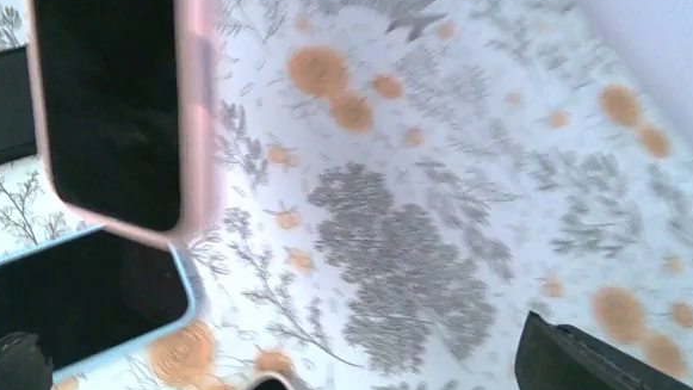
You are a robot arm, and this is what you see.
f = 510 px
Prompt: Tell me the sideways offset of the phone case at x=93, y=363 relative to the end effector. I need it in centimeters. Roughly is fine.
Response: Left 11 cm.

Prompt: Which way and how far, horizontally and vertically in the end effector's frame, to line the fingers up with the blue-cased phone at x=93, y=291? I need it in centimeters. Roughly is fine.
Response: Left 12 cm, down 11 cm.

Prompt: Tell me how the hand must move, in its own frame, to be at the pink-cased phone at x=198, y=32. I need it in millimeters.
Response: Left 26 mm, up 48 mm, forward 65 mm.

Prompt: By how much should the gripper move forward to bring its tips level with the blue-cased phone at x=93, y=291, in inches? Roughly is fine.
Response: 6 in.

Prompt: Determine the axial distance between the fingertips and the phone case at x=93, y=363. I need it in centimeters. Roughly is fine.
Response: 14 cm.

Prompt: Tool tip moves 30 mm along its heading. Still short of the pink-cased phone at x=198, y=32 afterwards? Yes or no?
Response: Yes.

